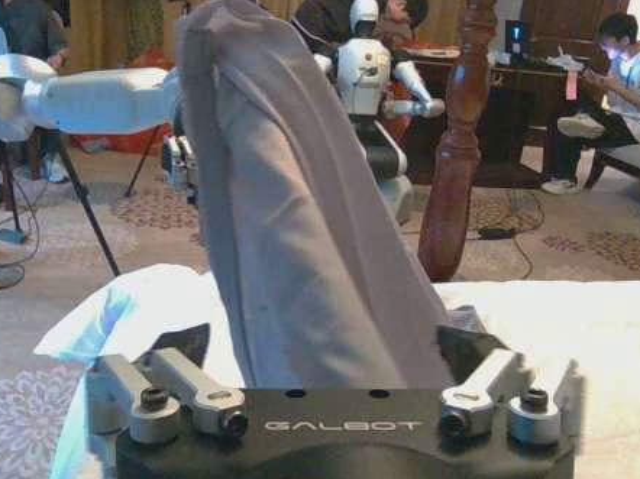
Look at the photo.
For the spot at pixel [173, 235] versus the spot at pixel [543, 90], the deeper object is the spot at pixel [543, 90].
The camera sees the spot at pixel [613, 243] at a depth of 10.2 ft.
The direct distance between the spot at pixel [543, 90] and the spot at pixel [104, 155] works out to 9.4 ft.
The spot at pixel [553, 269] has a depth from the camera of 8.9 ft.
Straight-line distance, the spot at pixel [102, 2] to the spot at pixel [173, 235]: 9.2 ft.
Of the spot at pixel [378, 91] and the spot at pixel [104, 155], the more distant from the viewpoint is the spot at pixel [104, 155].
Relative to the camera, the spot at pixel [102, 2] sits at a depth of 14.4 ft.
